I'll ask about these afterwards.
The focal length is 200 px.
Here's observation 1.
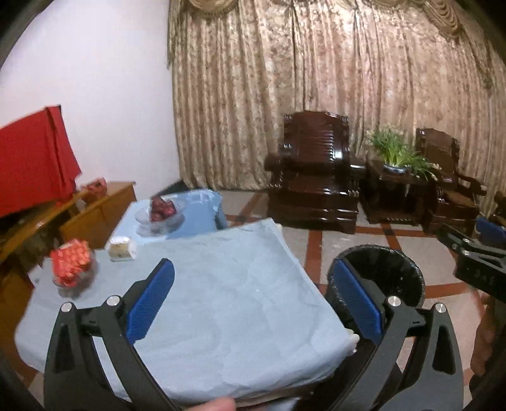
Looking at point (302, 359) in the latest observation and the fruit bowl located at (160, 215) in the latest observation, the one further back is the fruit bowl located at (160, 215) in the latest observation.
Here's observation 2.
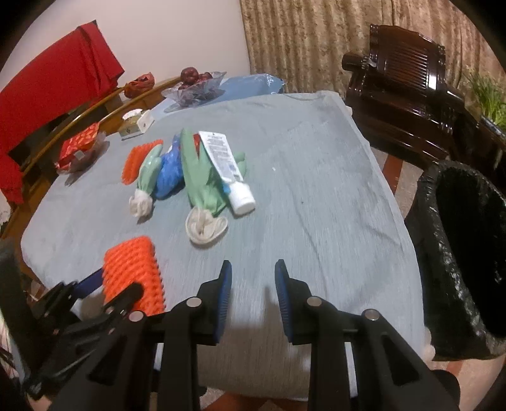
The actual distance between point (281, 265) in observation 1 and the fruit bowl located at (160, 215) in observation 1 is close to 61.0 centimetres.
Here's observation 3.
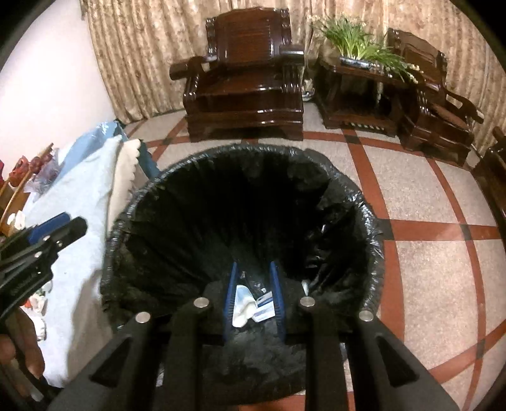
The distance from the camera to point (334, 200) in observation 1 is 149.7 centimetres.
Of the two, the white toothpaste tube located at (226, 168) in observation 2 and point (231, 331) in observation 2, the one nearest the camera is point (231, 331) in observation 2.
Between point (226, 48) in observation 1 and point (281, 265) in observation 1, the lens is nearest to point (281, 265) in observation 1.
